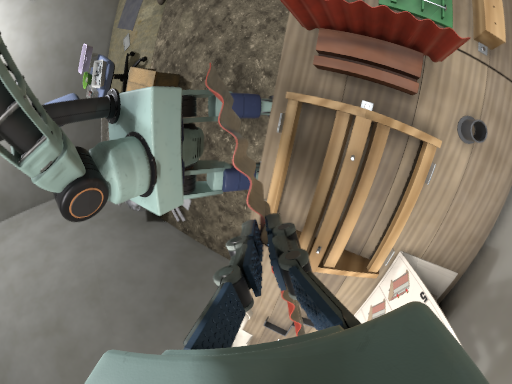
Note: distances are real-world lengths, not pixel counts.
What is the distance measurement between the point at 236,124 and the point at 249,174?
0.338 ft

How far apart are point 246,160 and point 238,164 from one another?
0.07 m

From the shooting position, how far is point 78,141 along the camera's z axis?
208.5cm

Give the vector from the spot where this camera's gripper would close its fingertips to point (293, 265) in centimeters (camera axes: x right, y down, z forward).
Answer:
(1.1, -0.2, -6.8)

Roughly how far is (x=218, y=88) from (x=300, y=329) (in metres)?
0.27

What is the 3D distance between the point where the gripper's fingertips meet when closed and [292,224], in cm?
3.3

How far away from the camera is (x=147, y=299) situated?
4.190 feet

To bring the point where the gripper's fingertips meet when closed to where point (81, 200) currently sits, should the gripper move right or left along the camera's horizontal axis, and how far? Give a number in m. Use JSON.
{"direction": "left", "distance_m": 0.296}

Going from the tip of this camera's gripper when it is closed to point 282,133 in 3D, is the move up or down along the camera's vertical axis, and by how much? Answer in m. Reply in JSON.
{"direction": "up", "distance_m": 0.154}

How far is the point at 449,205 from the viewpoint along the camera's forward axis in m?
0.31

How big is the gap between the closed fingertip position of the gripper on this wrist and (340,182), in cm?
19.7

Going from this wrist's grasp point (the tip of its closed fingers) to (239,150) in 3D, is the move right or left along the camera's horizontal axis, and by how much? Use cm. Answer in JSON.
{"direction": "left", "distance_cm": 2.1}

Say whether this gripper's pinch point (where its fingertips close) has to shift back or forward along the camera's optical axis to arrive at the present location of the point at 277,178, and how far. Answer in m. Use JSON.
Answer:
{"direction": "forward", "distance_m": 0.278}

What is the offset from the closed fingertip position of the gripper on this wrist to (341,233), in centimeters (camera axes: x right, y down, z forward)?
(15.1, 3.9, 20.0)

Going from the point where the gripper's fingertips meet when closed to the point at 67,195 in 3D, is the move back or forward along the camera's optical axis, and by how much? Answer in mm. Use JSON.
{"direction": "forward", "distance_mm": 74}

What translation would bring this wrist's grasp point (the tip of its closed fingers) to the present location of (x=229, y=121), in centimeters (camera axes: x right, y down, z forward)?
(-3.2, -10.4, 2.6)

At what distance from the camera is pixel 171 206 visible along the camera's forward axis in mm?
454

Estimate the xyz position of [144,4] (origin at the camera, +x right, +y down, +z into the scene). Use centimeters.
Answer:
(-120.2, -202.0, 142.1)

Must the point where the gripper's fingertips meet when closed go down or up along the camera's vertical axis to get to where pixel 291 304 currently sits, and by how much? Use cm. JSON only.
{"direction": "down", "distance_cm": 7.7}

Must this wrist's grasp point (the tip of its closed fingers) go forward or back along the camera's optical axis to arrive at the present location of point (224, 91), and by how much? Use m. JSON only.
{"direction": "forward", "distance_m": 0.039}
